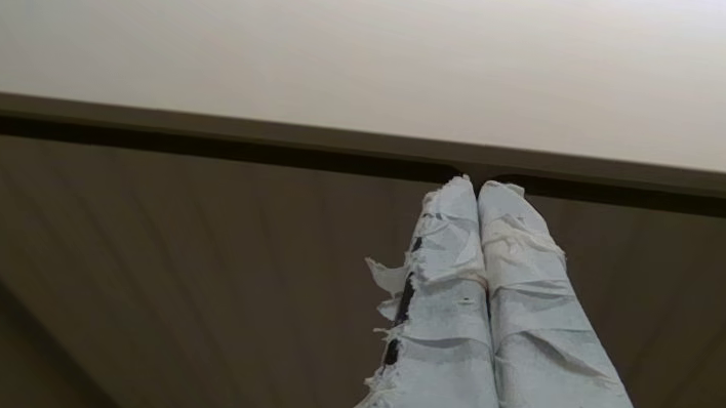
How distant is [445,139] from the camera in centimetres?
39.0

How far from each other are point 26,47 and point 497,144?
1.020ft

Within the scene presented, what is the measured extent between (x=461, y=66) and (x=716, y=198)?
6.91 inches

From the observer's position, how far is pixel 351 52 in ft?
1.46

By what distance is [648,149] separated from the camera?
37.5 centimetres

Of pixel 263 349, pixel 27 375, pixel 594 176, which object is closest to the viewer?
pixel 594 176

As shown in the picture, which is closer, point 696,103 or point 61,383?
point 696,103

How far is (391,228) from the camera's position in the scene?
1.474 ft

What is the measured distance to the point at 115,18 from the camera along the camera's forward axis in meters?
0.48

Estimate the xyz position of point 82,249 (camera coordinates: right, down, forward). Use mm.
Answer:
(-224, 38, 557)

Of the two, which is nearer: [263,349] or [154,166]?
[154,166]

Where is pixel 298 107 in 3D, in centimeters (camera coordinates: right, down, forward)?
(-3.8, -5.8, 41.5)

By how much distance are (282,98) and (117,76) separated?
0.11m

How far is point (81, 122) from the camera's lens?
1.445 feet

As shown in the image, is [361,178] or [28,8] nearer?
[361,178]

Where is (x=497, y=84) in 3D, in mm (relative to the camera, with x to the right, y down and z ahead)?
(85, -74, 417)

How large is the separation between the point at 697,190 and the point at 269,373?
46.6cm

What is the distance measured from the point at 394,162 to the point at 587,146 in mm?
115

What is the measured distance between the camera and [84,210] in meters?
0.51

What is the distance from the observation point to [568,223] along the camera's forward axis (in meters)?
0.41

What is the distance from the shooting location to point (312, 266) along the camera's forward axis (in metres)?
0.51

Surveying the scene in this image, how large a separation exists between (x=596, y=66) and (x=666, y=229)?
11.4cm

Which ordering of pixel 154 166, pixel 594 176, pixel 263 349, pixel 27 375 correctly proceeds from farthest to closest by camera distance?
pixel 27 375, pixel 263 349, pixel 154 166, pixel 594 176
